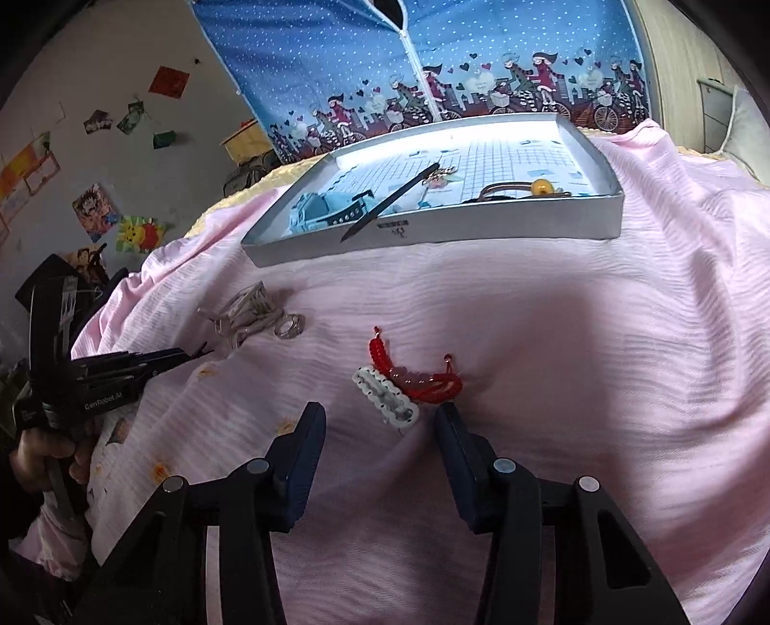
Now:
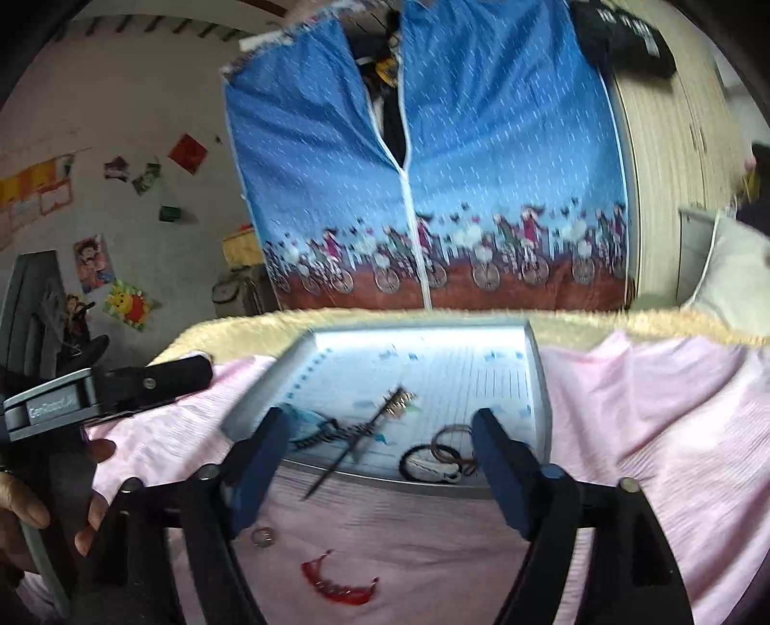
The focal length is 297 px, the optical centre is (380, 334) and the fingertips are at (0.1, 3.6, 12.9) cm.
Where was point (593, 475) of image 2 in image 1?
[668, 217]
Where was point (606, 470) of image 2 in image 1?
[681, 208]
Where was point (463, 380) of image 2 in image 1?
[503, 156]
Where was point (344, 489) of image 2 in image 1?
[392, 251]
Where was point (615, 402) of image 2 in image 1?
[666, 166]
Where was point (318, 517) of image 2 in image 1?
[365, 284]
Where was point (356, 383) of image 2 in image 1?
[389, 175]
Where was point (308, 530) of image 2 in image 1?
[354, 301]
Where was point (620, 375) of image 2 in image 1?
[665, 149]
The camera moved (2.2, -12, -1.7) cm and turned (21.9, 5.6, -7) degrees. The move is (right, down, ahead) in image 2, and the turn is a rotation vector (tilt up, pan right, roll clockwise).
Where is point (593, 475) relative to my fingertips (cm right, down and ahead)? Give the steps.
In image 1: (668, 217)
Lens distortion: too large to triangulate
Estimated depth ≈ 17.3 cm
Right of the camera ≈ 17.2 cm
Down from the camera ≈ 11.4 cm
Offset = (right, down, depth) - fingertips = (17.2, 11.4, 17.3) - (0.1, 3.6, 12.9) = (17.1, 7.8, 4.4) cm
Between the fingers? no
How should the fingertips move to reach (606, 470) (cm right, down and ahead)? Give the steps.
In image 1: (681, 208)
Lens distortion: too large to triangulate
Estimated depth ≈ 16.2 cm
Right of the camera ≈ 17.6 cm
Down from the camera ≈ 10.6 cm
Offset = (right, down, depth) - fingertips = (17.6, 10.6, 16.2) - (0.1, 3.6, 12.9) = (17.5, 7.0, 3.3) cm
Between the fingers? no
